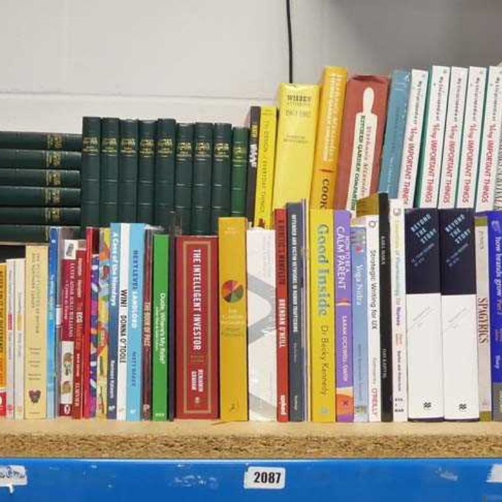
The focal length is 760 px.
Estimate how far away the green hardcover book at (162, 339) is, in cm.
86.7
